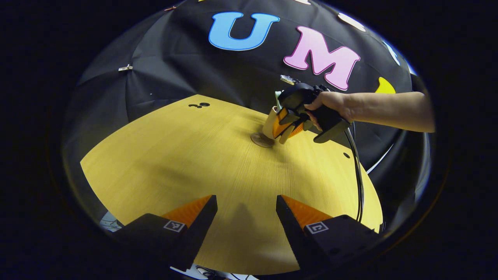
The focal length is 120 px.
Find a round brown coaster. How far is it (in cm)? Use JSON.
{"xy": [259, 140], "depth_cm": 42.8}
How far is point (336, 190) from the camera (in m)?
0.296
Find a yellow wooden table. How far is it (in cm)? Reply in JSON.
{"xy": [175, 163], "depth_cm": 24.0}
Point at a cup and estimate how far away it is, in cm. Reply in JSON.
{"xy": [269, 123], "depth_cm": 40.3}
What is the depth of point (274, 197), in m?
0.241
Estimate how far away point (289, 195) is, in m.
0.253
